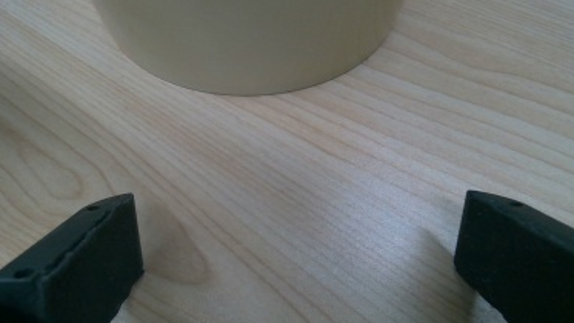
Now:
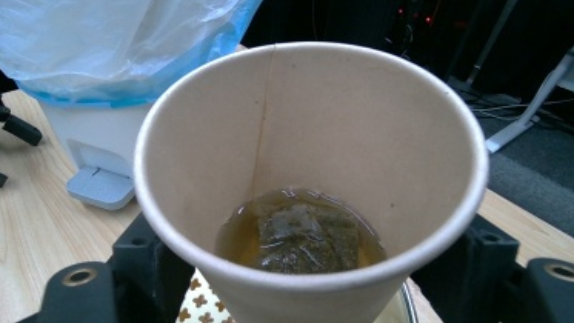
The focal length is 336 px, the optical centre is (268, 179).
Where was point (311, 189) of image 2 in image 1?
out of view
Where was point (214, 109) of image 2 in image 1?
out of view
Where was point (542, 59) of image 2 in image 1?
out of view
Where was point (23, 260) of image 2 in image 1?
out of view
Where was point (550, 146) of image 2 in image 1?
out of view
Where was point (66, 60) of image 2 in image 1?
out of view
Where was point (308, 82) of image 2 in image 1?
out of view
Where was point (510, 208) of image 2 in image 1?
out of view
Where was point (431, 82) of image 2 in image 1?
out of view
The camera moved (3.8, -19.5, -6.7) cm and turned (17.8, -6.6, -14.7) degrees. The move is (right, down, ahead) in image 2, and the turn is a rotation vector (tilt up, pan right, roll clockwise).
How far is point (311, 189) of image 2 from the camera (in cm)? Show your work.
Match in image 1: out of view, so can't triangulate
Estimated depth: about 12.9 cm
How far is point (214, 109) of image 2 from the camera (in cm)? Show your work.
Match in image 1: out of view, so can't triangulate
Estimated depth: about 8.8 cm
